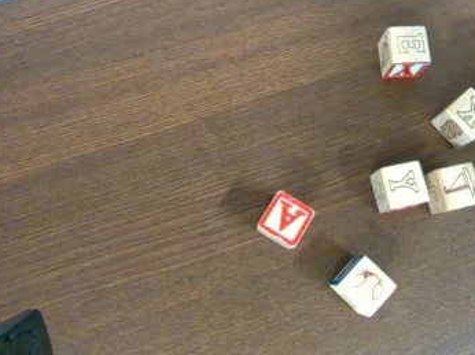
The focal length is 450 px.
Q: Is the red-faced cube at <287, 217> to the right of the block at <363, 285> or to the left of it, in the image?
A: left
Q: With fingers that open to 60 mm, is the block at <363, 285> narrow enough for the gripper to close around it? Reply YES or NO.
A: YES
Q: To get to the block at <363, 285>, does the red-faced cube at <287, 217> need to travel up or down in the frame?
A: down
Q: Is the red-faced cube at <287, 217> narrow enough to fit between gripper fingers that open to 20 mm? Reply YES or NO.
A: NO
